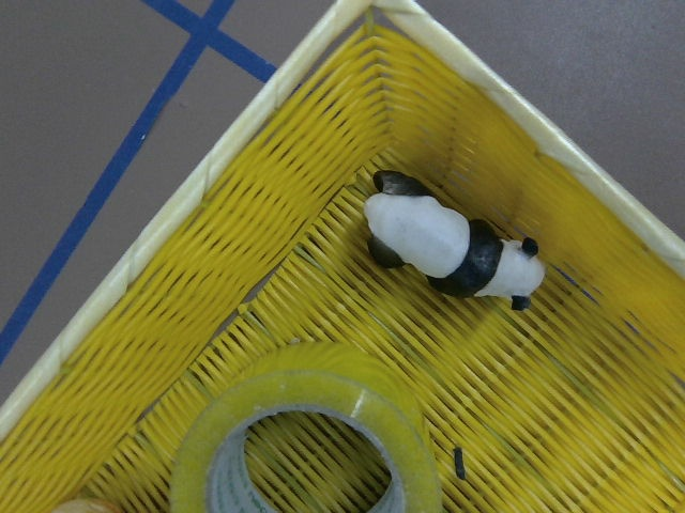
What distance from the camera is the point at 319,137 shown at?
20.4cm

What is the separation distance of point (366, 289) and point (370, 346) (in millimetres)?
28

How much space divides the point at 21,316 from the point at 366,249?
187 mm

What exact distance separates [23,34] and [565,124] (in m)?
0.278

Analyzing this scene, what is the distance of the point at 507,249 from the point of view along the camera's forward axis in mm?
196

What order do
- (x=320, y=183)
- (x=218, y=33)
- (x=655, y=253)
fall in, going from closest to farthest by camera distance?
(x=655, y=253) < (x=320, y=183) < (x=218, y=33)

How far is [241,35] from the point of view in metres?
0.246

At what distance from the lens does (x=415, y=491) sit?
0.620 ft

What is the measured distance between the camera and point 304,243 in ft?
0.792

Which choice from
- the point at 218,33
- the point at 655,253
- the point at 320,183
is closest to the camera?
the point at 655,253

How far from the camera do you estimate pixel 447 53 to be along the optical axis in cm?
17.5

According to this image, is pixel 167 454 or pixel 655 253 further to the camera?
pixel 167 454

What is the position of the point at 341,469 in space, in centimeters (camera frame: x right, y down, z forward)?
(0.0, 10.5, 24.0)

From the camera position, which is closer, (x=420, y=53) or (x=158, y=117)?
(x=420, y=53)

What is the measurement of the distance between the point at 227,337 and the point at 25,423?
0.089 m

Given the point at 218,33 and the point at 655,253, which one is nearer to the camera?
the point at 655,253

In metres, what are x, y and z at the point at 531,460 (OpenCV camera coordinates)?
(0.089, 0.097, 0.233)

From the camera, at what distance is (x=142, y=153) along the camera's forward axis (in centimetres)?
25.2

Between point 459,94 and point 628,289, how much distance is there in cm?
10.4

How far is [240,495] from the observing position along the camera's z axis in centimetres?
23.2

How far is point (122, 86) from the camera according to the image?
0.827 ft

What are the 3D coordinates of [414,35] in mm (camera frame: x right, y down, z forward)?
(26, -79, 179)

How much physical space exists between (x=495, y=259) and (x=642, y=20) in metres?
0.144
